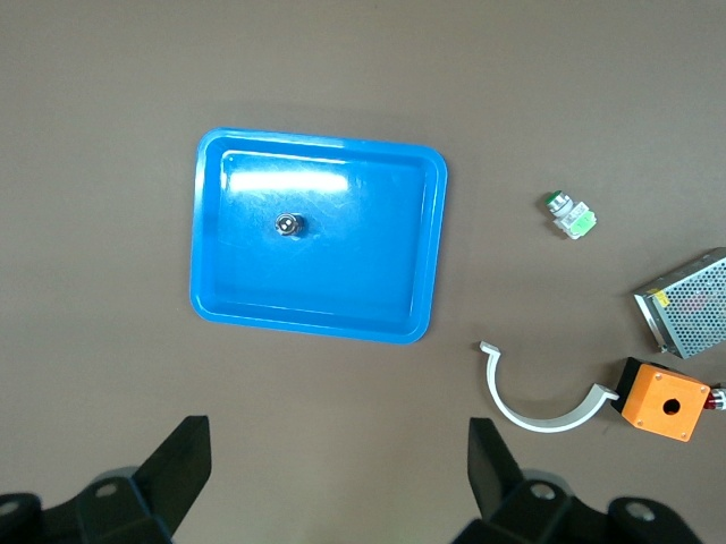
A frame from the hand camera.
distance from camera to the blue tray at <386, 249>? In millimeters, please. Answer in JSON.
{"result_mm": 610}

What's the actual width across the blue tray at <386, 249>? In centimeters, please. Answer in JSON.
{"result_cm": 33.3}

